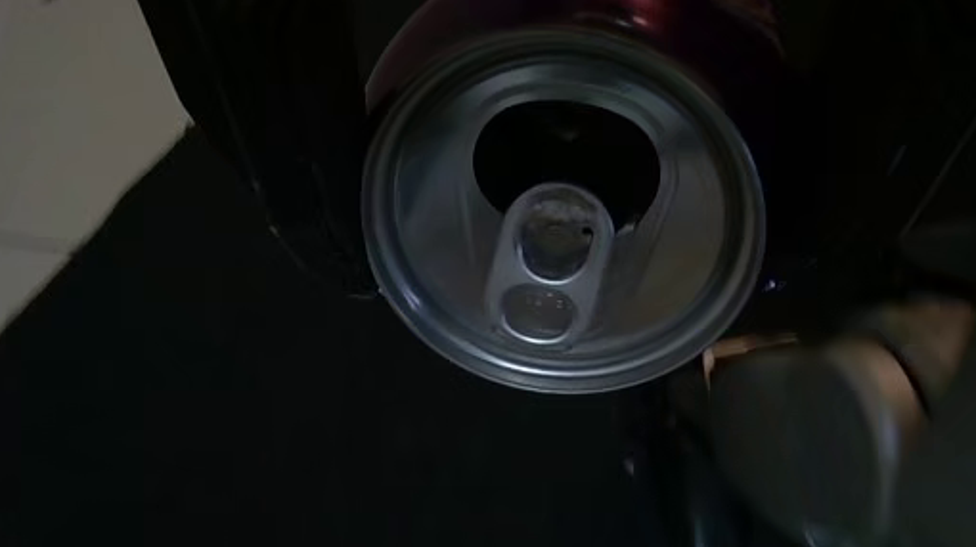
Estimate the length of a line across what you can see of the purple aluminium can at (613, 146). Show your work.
Real size ≈ 4.0 cm
Endpoints: (372, 146), (751, 146)
Size in pixels = 751 - 372 = 379 px
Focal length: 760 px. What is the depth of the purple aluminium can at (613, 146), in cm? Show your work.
Distance = focal length * real size / size in pixels = 760 * 4.0 / 379 = 8.0 cm
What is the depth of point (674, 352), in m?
0.095
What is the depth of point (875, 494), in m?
0.246
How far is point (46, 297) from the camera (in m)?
0.656
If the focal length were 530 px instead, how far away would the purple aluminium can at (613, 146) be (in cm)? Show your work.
Distance = focal length * real size / size in pixels = 530 * 4.0 / 379 = 5.6 cm
